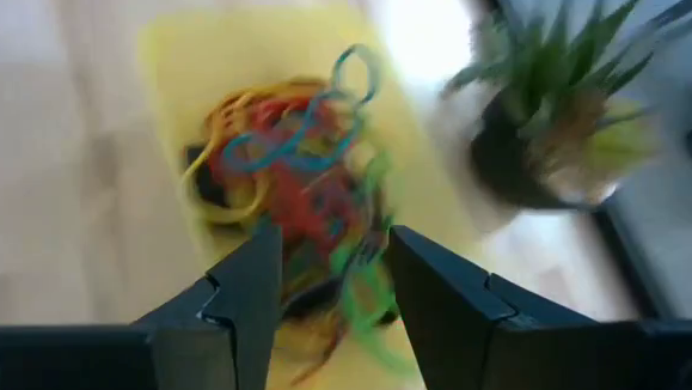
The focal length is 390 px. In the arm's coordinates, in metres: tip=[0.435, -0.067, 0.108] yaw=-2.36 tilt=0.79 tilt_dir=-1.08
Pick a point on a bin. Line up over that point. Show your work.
Bin: pixel (185, 49)
Where the gripper would land: (266, 292)
Gap right in the picture ≈ -0.061 m
Gap up in the picture ≈ 0.148 m
Picture right, in the arm's axes = (cos(yaw), sin(yaw)) = (cos(-2.36), sin(-2.36)) = (-0.710, -0.704)
Picture up, in the arm's axes = (-sin(yaw), cos(yaw)) = (0.704, -0.710)
Move = gap right · picture right + gap up · picture up = -0.061 · (-0.710, -0.704) + 0.148 · (0.704, -0.710) = (0.148, -0.062) m
Goal = tip + move = (0.435, -0.067) + (0.148, -0.062) = (0.583, -0.129) m
Length of the move = √(0.148² + (-0.062)²) = 0.160 m
Lined up before moving (within 0.02 m)? 0.160 ≥ 0.02, so no
